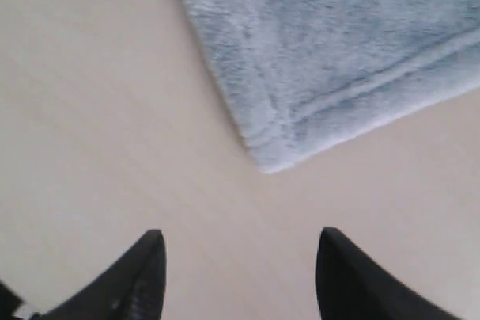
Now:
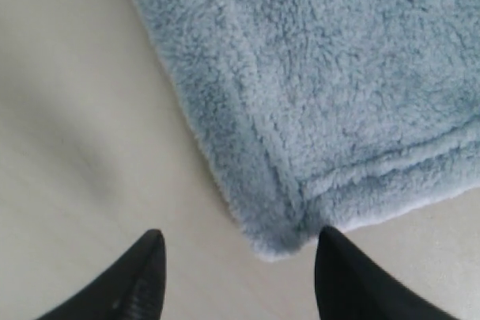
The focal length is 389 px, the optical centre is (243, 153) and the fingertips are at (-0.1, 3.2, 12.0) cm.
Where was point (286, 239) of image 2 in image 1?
[281, 154]
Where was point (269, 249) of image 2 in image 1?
[268, 164]
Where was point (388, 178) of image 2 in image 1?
[357, 99]
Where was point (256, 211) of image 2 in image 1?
[258, 131]
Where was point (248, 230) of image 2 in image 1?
[252, 148]
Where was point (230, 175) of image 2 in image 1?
[239, 101]
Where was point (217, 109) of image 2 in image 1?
[230, 52]
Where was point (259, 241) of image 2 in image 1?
[261, 156]
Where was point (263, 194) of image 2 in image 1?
[264, 117]
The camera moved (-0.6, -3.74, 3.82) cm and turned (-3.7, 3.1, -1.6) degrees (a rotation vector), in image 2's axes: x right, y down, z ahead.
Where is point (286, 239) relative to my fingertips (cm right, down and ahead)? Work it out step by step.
Match in image 1: (281, 154)
Lens distortion: small
Corrected for the turn = (281, 154) rotated by (3.7, -3.1, 1.6) degrees = (260, 130)
Parallax in y = 130 - 239 = -109 px
Pixels from centre = 130 - 153 = -23 px
Depth = (focal length · move down - pixels from centre · move ahead) / parallax = (389 · (-3.74) - (-23) · 3.82) / (-109) = (-1454.86 - (-87.86)) / (-109) = -1367 / (-109) = 12.5 cm
Right of the camera = (x - centre x) · depth / focal length = (286 - 243) · 12.5 / 389 = 1.4 cm
Down from the camera = (y - centre y) · depth / focal length = (239 - 153) · 12.5 / 389 = 2.8 cm
From the fingertips = (right, down, depth) - fingertips = (1.4, 2.8, 12.5) - (-0.1, 3.2, 12.0) = (1.5, -0.4, 0.5) cm
If I closed now, would that point be between the fingertips? maybe
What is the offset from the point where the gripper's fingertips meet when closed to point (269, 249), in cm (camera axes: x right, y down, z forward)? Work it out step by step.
Match in image 1: (268, 164)
Lens distortion: small
Corrected for the turn = (268, 164) rotated by (3.7, -3.1, 1.6) degrees = (247, 139)
Parallax in y = 139 - 249 = -110 px
Pixels from centre = 139 - 153 = -14 px
Depth = (focal length · move down - pixels from centre · move ahead) / parallax = (389 · (-3.74) - (-14) · 3.82) / (-110) = (-1454.86 - (-53.48)) / (-110) = -1401.38 / (-110) = 12.7 cm
Right of the camera = (x - centre x) · depth / focal length = (269 - 243) · 12.7 / 389 = 0.8 cm
Down from the camera = (y - centre y) · depth / focal length = (249 - 153) · 12.7 / 389 = 3.1 cm
From the fingertips = (right, down, depth) - fingertips = (0.8, 3.1, 12.7) - (-0.1, 3.2, 12.0) = (0.9, -0.1, 0.7) cm
If I closed now, would that point be between the fingertips? maybe
